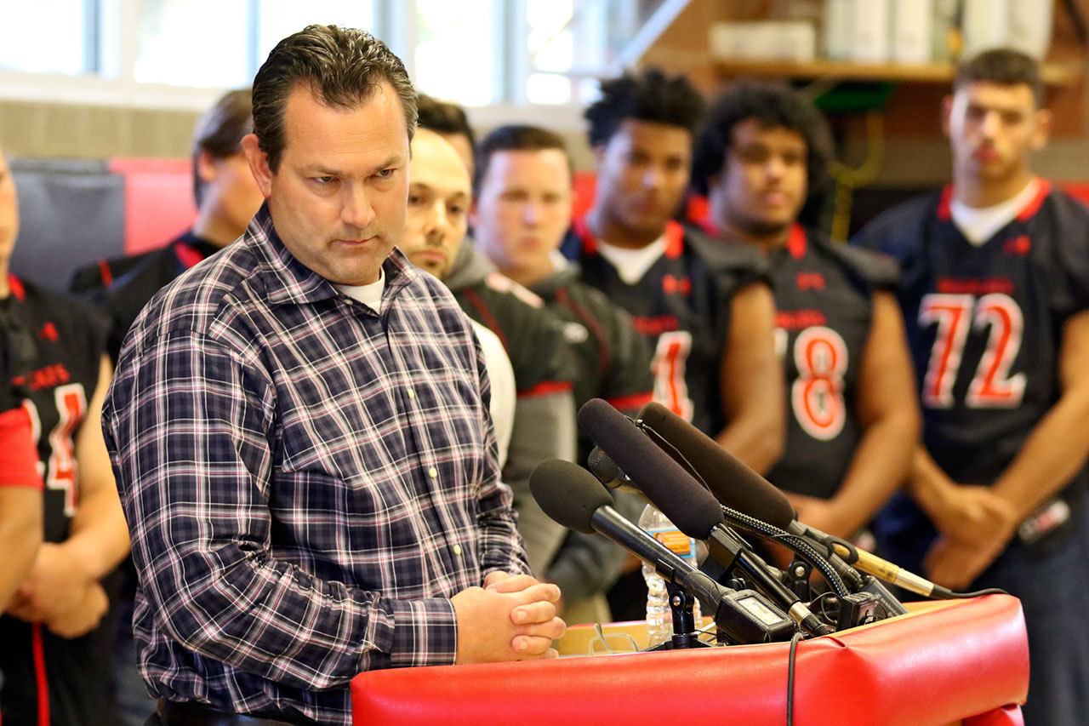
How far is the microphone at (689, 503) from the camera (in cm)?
329.4
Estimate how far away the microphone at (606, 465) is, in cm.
353.5
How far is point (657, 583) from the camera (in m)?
4.430
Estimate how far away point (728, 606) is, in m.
3.171
